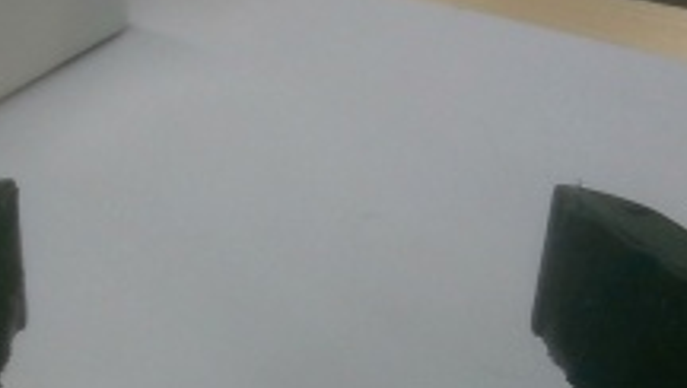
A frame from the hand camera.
Comparing the spot at (577, 271) and the spot at (46, 278), the smaller distance from the camera belongs to the spot at (577, 271).
Relative to the camera, the spot at (189, 373) sits at a depth of 10 inches.
The camera is separated from the spot at (291, 211) by 12 inches.
The distance between the lens and the spot at (682, 386) is 3 inches.
The distance of the spot at (682, 386) from the spot at (291, 211) is about 9 inches.
The camera depth at the spot at (631, 275) is 3 inches.
